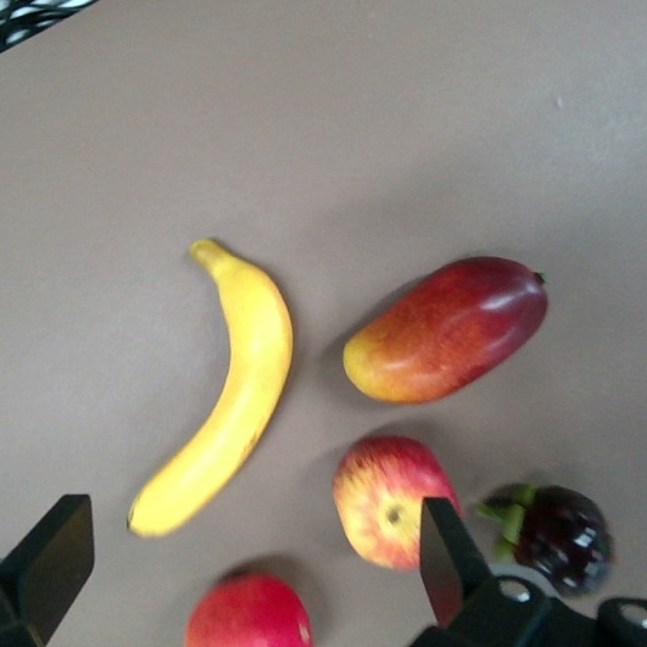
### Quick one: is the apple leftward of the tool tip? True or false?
false

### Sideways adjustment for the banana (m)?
left: 0.028

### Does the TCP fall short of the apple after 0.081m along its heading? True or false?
true

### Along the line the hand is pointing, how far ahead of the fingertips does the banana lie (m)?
0.174

